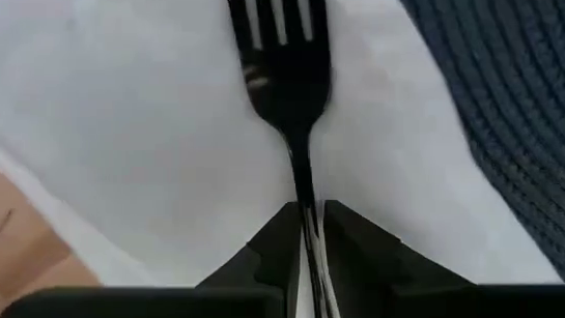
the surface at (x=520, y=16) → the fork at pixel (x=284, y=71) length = 73 mm
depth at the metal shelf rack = not found
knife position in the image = knife not visible
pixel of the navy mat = (x=528, y=103)
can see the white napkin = yes
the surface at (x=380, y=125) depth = 107 mm
